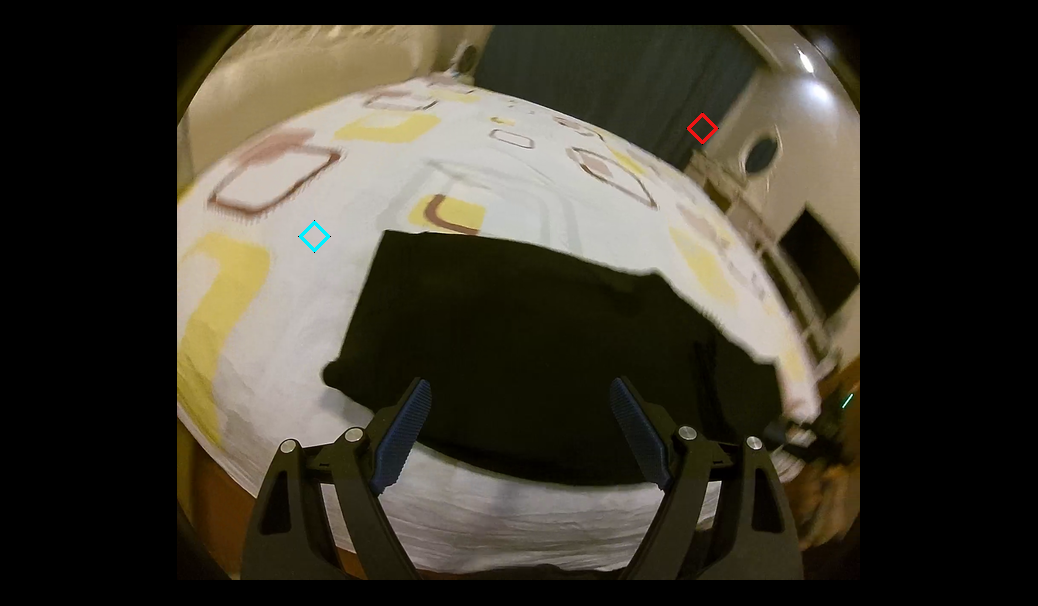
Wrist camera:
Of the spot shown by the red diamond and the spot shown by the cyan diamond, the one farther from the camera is the spot shown by the red diamond.
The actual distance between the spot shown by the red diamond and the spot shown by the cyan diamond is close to 378cm.
